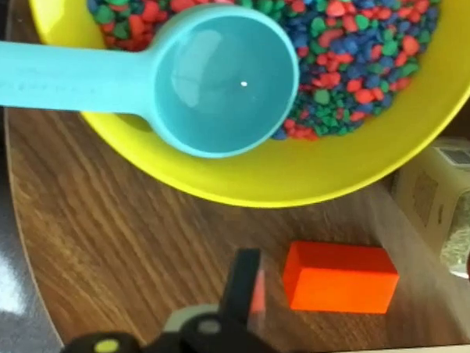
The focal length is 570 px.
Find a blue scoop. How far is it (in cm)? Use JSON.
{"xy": [210, 84], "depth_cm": 24.1}
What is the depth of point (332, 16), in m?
0.245
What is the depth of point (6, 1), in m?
1.153
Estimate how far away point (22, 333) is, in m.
1.026
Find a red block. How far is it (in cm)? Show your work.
Location: (338, 277)
Opposite edges: (282, 274), (397, 282)
Apparent size = √((397 - 282)² + (282 - 274)²) = 115 px
Actual size ≈ 6.6 cm
Distance from the camera = focal length · actual size / apparent size = 570 · 6.6 / 115 = 32.7 cm
